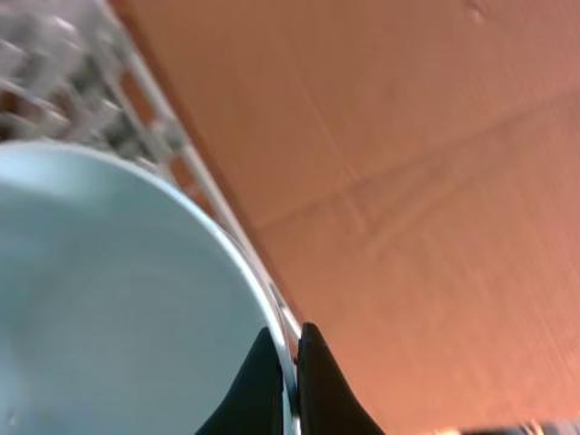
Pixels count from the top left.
Question: Report the point-to-point distance between point (x=371, y=158) and point (x=143, y=120). Use inches. Digits only.
Answer: 10.5

Question: Distance between point (x=359, y=34) and point (x=187, y=148) please
Use inches. Digits only.
Answer: 9.2

Question: Quick one: point (x=112, y=394) or point (x=371, y=158), which is farther out from the camera?
Answer: point (x=371, y=158)

Question: Tell me the distance between the camera and point (x=143, y=120). Use inches. Digits only.
Answer: 14.6

Question: Which is the more faraway one, point (x=359, y=34) or point (x=91, y=98)?
Answer: point (x=359, y=34)

Question: 21in — is point (x=187, y=148) closer than that to the camera?
Answer: Yes.

Question: Depth to point (x=360, y=359), please. Use inches. Digits only.
Answer: 23.7

